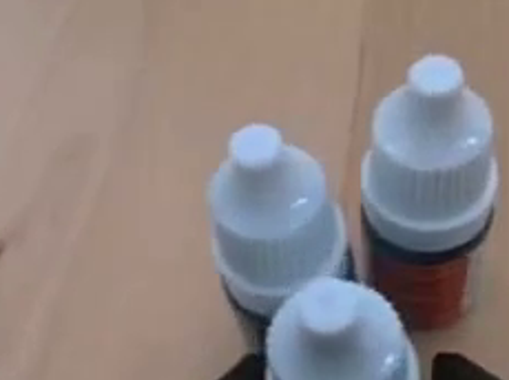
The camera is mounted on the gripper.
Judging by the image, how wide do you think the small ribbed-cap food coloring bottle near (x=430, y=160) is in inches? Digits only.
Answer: 0.6
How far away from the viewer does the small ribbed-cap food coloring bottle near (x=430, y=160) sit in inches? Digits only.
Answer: 3.2
